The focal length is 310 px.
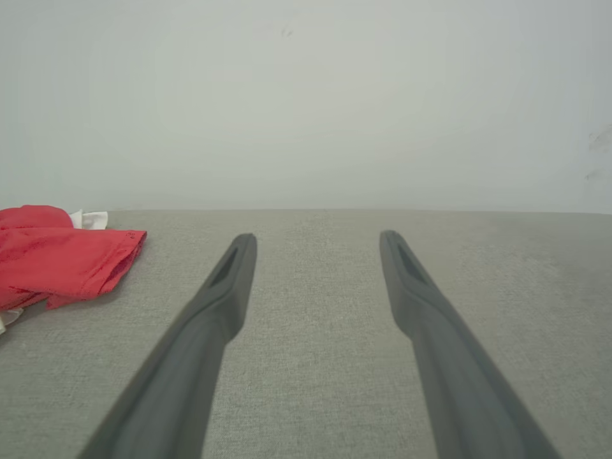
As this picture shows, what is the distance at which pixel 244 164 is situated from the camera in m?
0.633

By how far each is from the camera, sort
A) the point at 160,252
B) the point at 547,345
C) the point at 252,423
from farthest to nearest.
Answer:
the point at 160,252
the point at 547,345
the point at 252,423

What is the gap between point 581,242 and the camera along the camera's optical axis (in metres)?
0.402

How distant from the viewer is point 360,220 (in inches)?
17.51

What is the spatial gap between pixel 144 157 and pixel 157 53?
0.191 meters

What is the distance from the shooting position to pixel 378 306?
0.933ft

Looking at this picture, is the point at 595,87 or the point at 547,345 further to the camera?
the point at 595,87

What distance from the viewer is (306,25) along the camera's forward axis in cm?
52.0

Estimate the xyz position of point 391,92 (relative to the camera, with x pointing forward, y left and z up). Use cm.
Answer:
(57.6, -16.3, 26.3)

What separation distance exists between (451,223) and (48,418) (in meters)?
0.465

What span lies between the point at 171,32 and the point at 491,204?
2.429ft

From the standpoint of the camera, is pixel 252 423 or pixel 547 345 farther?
pixel 547 345

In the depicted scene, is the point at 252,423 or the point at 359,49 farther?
the point at 359,49

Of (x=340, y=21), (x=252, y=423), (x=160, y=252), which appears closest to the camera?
(x=252, y=423)

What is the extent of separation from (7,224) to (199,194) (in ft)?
1.154

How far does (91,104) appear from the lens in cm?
57.0

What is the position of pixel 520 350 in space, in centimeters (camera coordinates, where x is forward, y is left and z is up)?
(24.3, -17.7, -10.1)

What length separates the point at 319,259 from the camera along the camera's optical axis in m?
0.350

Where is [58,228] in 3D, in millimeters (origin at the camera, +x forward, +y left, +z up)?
(327, 248, 1)

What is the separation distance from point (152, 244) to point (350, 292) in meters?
0.238

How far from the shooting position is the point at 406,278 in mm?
78

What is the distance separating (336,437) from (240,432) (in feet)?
0.195

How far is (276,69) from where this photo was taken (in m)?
0.551
